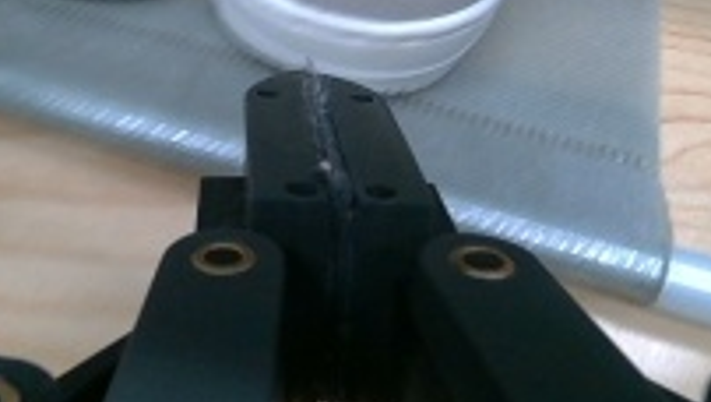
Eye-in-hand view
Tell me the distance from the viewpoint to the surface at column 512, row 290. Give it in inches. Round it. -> 3 in
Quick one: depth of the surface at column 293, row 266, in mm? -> 79 mm
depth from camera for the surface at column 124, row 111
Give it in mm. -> 138 mm
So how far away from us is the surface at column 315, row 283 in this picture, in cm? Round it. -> 8 cm
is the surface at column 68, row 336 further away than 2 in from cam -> yes
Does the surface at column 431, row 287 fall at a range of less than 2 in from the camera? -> no
